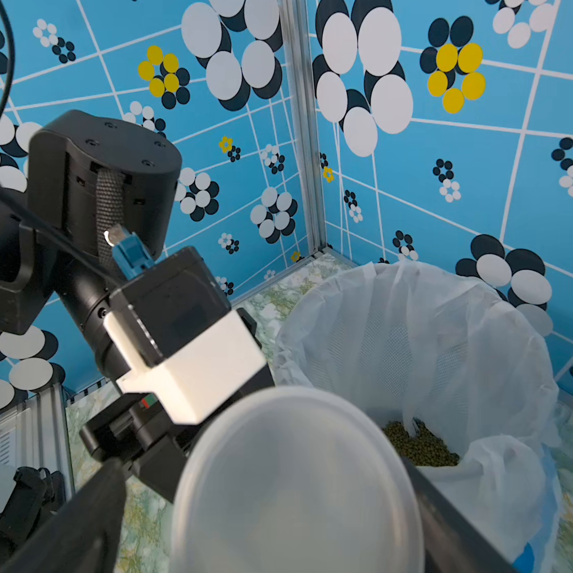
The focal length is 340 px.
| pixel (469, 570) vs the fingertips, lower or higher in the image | lower |
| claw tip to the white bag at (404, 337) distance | 40 centimetres |
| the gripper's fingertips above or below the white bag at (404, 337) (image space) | below |
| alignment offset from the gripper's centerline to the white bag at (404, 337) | right 20 centimetres, then down 17 centimetres |
